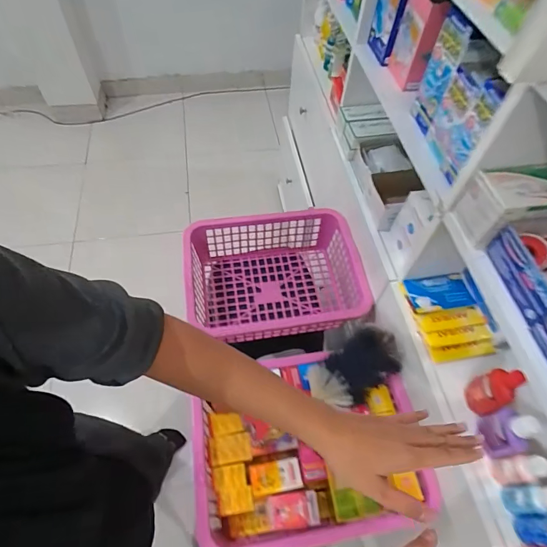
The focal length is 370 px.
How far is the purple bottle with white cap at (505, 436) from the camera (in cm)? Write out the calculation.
Opposite edges: (476, 429), (542, 429)
True size ≈ 9.5 cm
Apparent size = 542 - 476 = 66 px
Depth = focal length × true size / apparent size = 370 × 9.5 / 66 = 53.3 cm
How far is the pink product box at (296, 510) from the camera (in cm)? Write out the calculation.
Opposite edges: (266, 514), (318, 506)
True size ≈ 9.0 cm
Apparent size = √((318 - 266)² + (514 - 506)²) = 53 px
Depth = focal length × true size / apparent size = 370 × 9.0 / 53 = 62.8 cm
